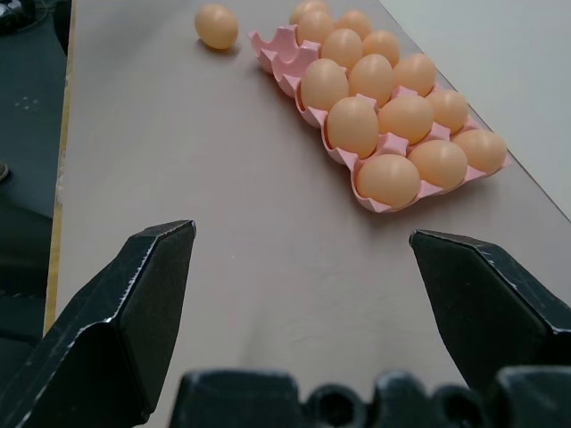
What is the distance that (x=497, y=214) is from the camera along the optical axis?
0.900 feet

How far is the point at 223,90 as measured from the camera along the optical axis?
1.078 ft

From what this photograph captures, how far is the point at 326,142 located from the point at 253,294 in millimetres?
132

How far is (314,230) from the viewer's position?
0.24 metres

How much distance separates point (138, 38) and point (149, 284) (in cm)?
37.6

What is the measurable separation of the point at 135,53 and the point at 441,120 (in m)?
0.29

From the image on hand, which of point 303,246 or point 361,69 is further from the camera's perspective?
point 361,69

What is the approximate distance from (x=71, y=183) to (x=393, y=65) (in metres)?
0.29

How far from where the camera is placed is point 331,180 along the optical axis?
27.9 cm

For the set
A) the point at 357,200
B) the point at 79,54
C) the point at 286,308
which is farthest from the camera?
the point at 79,54

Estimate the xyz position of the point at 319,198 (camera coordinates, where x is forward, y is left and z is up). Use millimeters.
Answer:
(265, -29, 10)

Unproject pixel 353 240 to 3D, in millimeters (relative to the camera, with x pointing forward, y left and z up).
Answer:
(244, -50, -19)

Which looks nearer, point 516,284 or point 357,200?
point 516,284

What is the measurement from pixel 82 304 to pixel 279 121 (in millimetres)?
275

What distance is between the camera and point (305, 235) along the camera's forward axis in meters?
0.24

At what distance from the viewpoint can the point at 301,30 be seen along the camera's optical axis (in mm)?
344

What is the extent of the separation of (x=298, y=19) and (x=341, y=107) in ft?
0.56

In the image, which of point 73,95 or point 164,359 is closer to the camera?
point 164,359

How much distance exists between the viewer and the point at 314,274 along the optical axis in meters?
0.22

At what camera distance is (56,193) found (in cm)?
23.9

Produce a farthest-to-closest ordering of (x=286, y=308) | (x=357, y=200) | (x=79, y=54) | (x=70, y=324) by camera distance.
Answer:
(x=79, y=54)
(x=357, y=200)
(x=286, y=308)
(x=70, y=324)

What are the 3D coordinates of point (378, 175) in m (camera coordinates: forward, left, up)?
(0.236, -0.065, 0.025)

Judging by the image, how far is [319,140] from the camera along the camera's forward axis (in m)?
0.31
